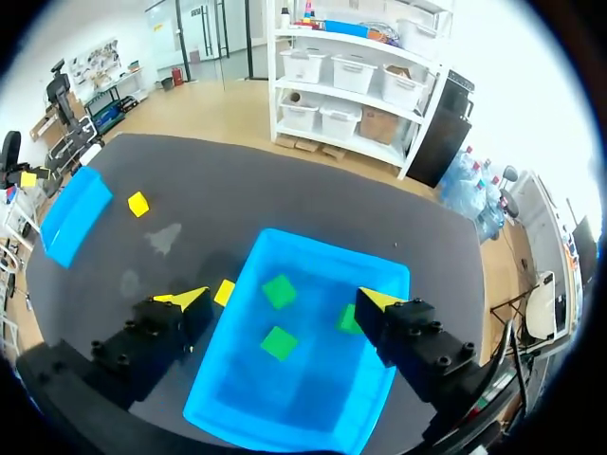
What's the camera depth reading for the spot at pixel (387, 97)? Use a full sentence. The spot at pixel (387, 97) has a depth from the camera of 996 millimeters.
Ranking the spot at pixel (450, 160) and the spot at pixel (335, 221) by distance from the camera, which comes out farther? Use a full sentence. Of the two, the spot at pixel (450, 160) and the spot at pixel (335, 221), the farther is the spot at pixel (450, 160).
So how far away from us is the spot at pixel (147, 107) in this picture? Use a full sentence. The camera sees the spot at pixel (147, 107) at a depth of 2432 millimeters.
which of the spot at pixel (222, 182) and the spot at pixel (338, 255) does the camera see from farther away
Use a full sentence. Comparing the spot at pixel (338, 255) and the spot at pixel (222, 182), the more distant object is the spot at pixel (222, 182).
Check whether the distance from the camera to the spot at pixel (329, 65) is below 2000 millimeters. yes
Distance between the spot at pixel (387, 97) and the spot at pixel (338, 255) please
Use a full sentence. The distance separating the spot at pixel (387, 97) and the spot at pixel (338, 255) is roughly 1283 millimeters.
